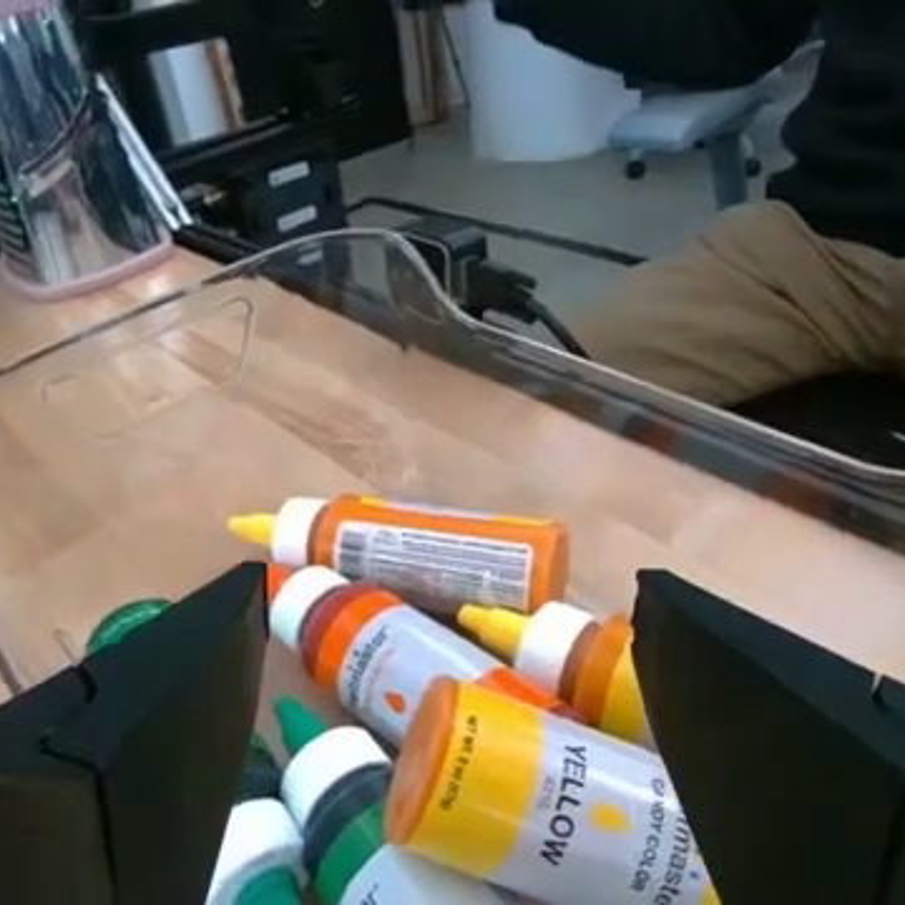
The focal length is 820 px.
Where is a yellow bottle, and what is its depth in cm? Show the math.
Pixel: (566, 649)
Opposite edges: (546, 689), (598, 618)
Apparent span = sqrt((598 - 546)^2 + (689 - 618)^2) = 88 px
True span: about 2.5 cm
Depth = focal length * true span / apparent span = 820 * 2.5 / 88 = 23.3 cm
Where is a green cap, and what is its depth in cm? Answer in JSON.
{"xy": [302, 725], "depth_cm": 24.0}
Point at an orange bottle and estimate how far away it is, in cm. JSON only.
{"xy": [453, 556], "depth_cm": 26.2}
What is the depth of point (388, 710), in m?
0.233
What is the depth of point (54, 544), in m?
0.357
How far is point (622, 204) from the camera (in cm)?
286.9
